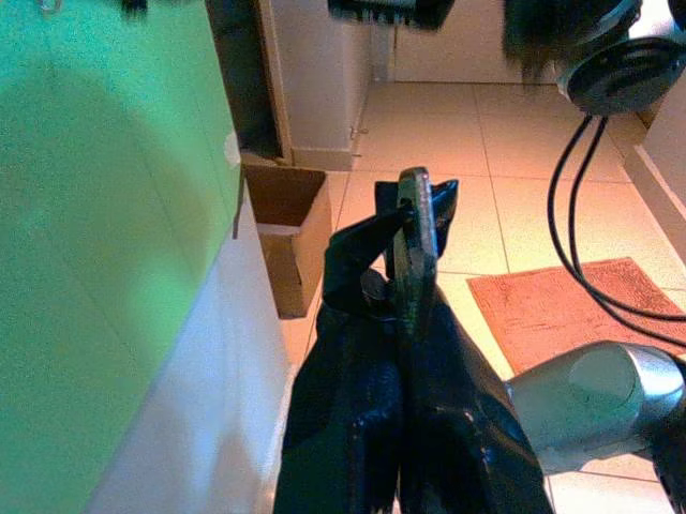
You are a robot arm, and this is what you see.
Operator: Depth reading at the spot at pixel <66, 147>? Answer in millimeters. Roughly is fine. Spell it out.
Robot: Two hundred ninety-nine millimetres
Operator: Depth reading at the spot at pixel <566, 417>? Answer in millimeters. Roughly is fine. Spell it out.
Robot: Three hundred sixteen millimetres
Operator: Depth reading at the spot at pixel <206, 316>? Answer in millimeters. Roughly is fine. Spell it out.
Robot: Five hundred twenty-four millimetres
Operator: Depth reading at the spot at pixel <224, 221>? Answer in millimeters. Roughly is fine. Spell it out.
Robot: Five hundred sixty-one millimetres
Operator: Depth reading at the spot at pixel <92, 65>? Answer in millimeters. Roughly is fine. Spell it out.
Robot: Three hundred eighteen millimetres
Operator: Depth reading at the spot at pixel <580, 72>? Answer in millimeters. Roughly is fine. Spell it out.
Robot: Two hundred forty-seven millimetres
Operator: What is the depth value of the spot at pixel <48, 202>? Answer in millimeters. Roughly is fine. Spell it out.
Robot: Two hundred eighty-seven millimetres
